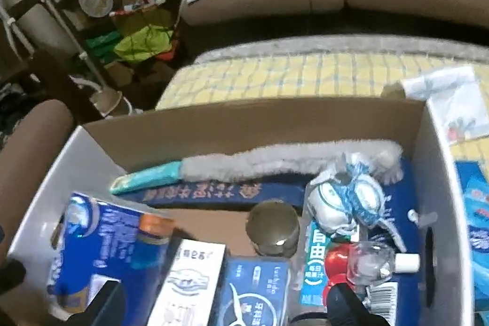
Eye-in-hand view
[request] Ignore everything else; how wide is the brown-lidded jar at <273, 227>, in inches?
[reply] 1.9 in.
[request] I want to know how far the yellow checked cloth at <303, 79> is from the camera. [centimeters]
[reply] 41.0 cm.
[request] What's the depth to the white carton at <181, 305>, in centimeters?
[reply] 23.4 cm.
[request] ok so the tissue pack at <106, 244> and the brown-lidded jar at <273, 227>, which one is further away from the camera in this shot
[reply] The brown-lidded jar.
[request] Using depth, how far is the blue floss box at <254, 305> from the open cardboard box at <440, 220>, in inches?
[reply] 6.2 in.
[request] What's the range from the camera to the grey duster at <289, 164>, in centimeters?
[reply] 27.0 cm.
